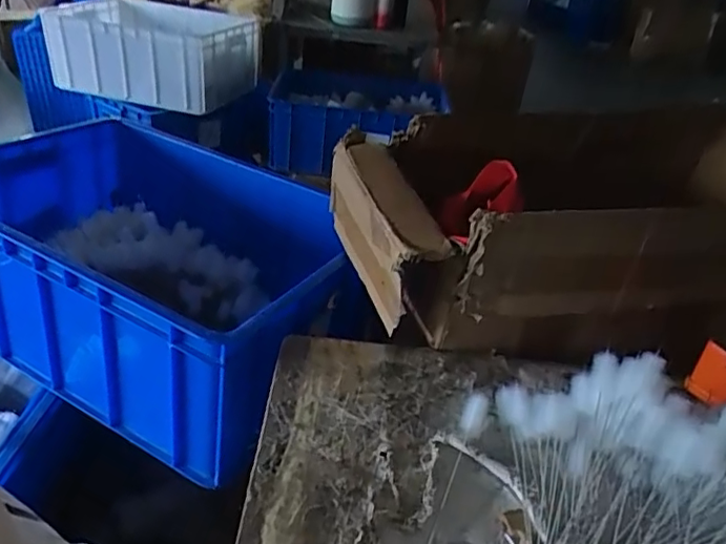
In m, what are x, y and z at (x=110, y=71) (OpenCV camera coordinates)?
(-0.815, -0.646, 1.893)

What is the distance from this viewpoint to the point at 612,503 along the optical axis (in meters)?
0.486

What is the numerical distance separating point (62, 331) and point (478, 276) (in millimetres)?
531

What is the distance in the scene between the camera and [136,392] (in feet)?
2.368

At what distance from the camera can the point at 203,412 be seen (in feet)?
2.204

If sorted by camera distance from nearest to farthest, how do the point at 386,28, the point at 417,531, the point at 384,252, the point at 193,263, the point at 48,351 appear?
the point at 417,531
the point at 384,252
the point at 48,351
the point at 193,263
the point at 386,28

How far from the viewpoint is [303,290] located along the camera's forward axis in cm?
70.2

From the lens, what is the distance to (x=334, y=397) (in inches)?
23.22

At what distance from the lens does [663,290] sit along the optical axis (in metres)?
0.640

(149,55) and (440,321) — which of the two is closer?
(440,321)

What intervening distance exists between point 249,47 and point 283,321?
1.590 meters

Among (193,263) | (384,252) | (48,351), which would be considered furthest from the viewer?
(193,263)

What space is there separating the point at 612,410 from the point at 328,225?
20.95 inches

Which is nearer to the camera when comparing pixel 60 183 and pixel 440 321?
pixel 440 321

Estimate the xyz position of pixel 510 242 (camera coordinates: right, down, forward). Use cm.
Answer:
(13.7, -2.8, 56.5)

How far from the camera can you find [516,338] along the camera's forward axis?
692 mm

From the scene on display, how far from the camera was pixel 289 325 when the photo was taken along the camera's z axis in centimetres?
68.1

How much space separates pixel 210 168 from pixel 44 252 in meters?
0.398

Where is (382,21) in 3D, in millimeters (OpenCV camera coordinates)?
(70, -897, 2145)

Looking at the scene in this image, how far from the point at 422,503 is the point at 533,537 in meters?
0.089

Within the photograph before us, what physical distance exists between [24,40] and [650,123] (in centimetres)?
222.4

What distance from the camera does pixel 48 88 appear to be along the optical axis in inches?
83.27

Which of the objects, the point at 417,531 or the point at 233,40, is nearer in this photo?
the point at 417,531
